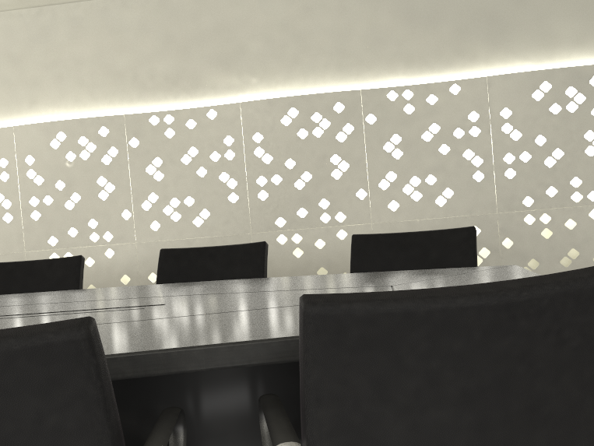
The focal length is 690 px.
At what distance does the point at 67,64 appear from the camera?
11.7 feet

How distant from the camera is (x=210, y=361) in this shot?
1.09m

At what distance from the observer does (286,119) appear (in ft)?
11.4

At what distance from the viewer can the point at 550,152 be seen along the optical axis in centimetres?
329

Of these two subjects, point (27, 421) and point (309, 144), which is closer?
point (27, 421)

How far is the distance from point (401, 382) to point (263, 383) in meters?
0.60

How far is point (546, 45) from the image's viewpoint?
11.0 ft

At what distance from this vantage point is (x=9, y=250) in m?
3.54

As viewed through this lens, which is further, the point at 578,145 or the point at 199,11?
the point at 199,11

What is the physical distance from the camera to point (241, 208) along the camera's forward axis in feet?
11.2

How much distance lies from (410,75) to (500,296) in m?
2.73

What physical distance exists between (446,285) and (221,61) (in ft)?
7.39

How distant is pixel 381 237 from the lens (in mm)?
2337

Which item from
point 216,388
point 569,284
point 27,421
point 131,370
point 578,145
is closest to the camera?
point 27,421

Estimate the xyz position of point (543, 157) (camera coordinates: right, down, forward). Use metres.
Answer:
(1.17, -0.31, 3.29)

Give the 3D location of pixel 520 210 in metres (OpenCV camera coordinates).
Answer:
(1.06, -0.06, 3.32)

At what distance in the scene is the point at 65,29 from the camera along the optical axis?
3563mm

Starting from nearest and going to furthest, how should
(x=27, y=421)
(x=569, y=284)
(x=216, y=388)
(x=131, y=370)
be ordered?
1. (x=27, y=421)
2. (x=569, y=284)
3. (x=131, y=370)
4. (x=216, y=388)

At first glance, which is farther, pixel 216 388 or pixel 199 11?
pixel 199 11

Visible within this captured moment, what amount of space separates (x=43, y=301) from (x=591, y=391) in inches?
60.0

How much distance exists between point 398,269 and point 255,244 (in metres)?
0.51

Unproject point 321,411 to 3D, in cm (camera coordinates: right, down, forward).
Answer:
(3, 23, 86)

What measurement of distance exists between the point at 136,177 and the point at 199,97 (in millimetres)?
515
